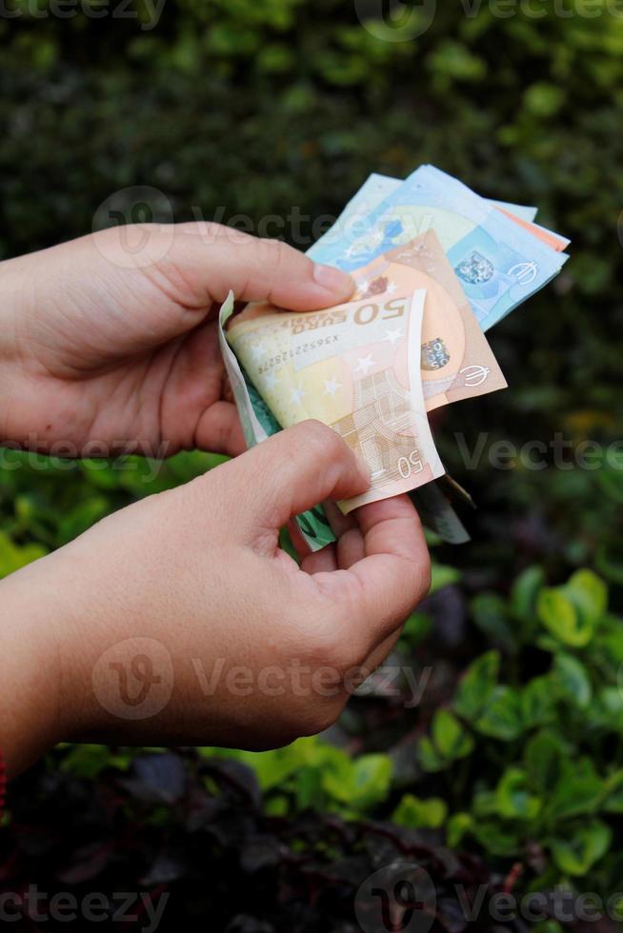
<question>The 50 euro banknote at <349, 381>: how wide?
Options: 18.6 cm | 11.9 cm | 7.6 cm</question>
<answer>7.6 cm</answer>
<question>Would you mind estimating how wide the blue banknote at <461, 236> is?
Options: 5.8 cm | 3.1 cm | 1.7 cm | 0.9 cm</question>
<answer>5.8 cm</answer>
<question>Give me the depth of the blue banknote at <461, 236>.
Options: 30.1 cm | 8.9 cm | 16.4 cm | 55.4 cm</question>
<answer>55.4 cm</answer>
